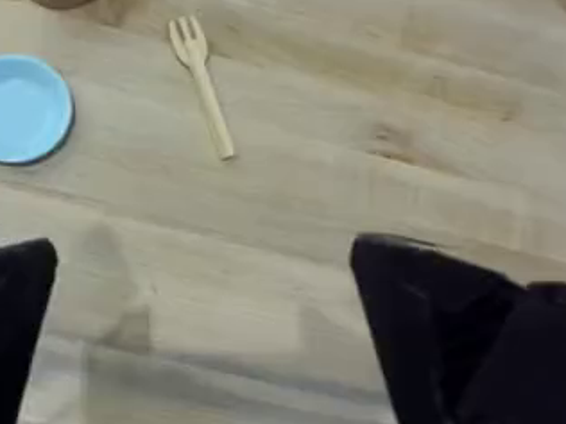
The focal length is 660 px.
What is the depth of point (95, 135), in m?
0.47
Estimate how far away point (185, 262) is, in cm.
45.4
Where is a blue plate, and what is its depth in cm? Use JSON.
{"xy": [13, 99], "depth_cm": 45.8}
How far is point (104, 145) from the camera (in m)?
0.46
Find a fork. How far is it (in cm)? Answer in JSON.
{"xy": [187, 36], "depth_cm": 48.5}
